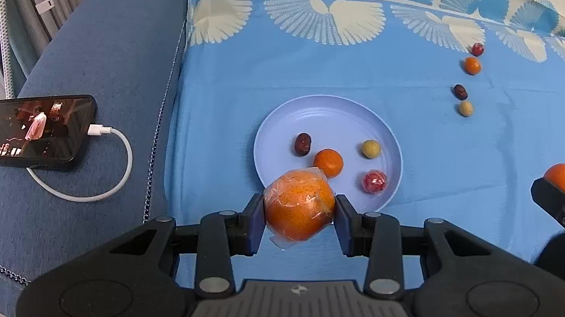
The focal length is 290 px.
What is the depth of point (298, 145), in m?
0.384
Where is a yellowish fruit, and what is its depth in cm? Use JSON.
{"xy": [371, 149], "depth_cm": 39.0}
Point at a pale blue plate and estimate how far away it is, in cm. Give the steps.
Position in the image: (337, 122)
Edge pixels: (258, 129), (402, 169)
Span in pixels = sqrt((402 - 258)**2 + (169 - 129)**2) = 149 px
Actual span ~ 20.1 cm
Distance = focal length * actual span / span in pixels = 290 * 20.1 / 149 = 39.1 cm
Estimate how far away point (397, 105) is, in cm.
46.9
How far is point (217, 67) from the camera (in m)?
0.481
